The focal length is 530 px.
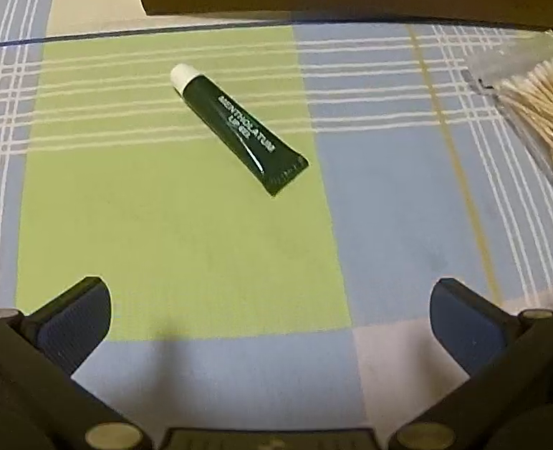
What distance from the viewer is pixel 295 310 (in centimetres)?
22.9

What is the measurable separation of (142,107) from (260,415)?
161mm

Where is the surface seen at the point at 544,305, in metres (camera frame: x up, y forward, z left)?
(-0.042, 0.233, -0.128)

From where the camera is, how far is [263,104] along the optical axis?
26.9 centimetres

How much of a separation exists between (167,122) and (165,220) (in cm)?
5.3

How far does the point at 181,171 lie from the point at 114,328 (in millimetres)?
81

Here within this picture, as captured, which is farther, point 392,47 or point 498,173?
point 392,47

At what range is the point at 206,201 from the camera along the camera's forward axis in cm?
24.6

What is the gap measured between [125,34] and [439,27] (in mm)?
187

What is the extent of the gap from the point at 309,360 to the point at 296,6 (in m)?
0.191

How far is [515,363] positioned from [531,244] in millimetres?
187

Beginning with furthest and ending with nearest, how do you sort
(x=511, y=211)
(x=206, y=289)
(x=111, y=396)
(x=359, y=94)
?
(x=359, y=94) > (x=511, y=211) > (x=206, y=289) > (x=111, y=396)

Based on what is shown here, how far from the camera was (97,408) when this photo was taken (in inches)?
2.75

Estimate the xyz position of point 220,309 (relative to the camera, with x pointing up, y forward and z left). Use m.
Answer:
(-0.036, 0.227, 0.024)

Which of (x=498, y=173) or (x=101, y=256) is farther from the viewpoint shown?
(x=498, y=173)

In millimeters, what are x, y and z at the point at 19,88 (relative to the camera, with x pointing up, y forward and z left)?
(72, 264, 142)

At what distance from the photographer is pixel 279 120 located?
0.872ft

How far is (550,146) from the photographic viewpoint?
254mm

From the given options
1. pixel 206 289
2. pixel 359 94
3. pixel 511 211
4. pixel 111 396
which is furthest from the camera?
pixel 359 94

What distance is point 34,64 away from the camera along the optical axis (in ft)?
0.884

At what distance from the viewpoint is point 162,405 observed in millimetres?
210

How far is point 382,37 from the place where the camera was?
0.291 m

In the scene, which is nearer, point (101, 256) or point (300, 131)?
point (101, 256)
